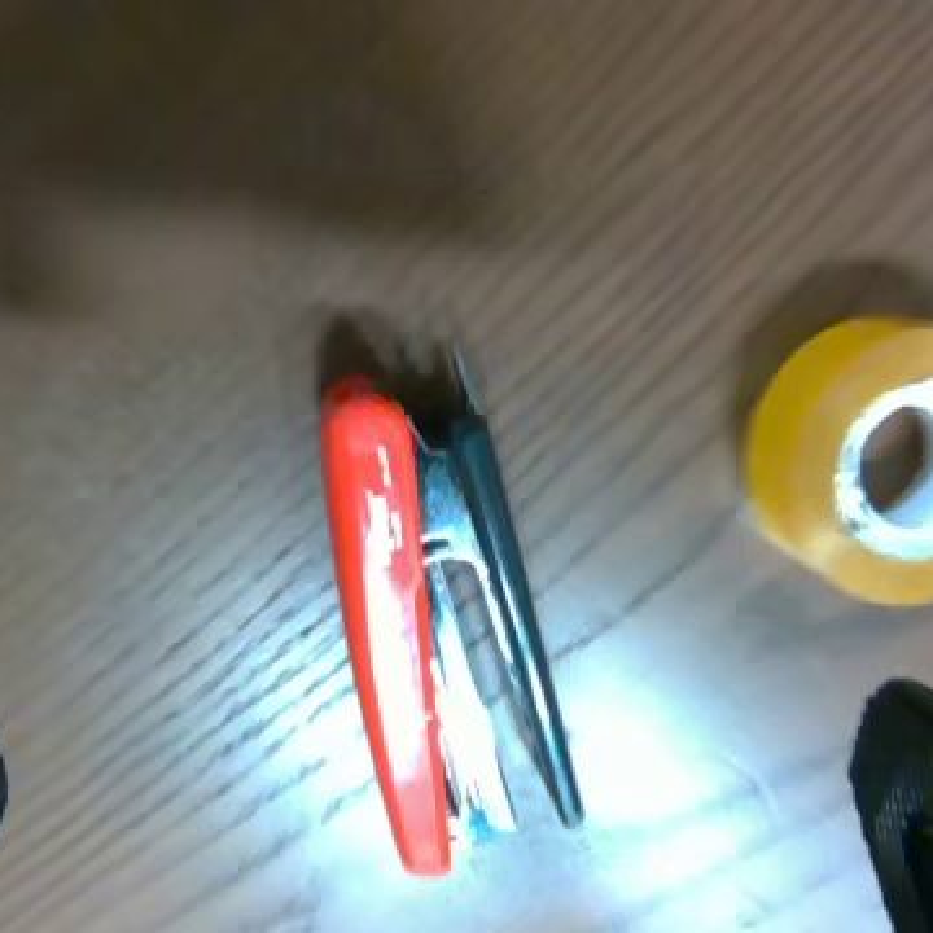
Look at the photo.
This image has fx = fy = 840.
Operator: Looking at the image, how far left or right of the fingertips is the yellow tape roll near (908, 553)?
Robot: 10.1 cm to the right
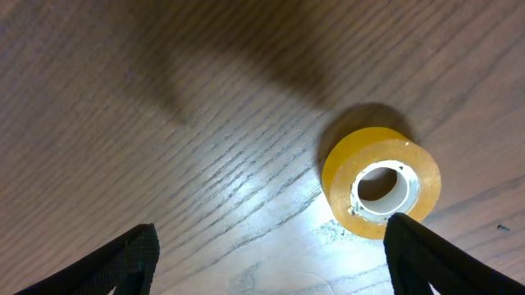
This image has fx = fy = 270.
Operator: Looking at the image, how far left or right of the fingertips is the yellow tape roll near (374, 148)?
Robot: 5.2 cm to the right
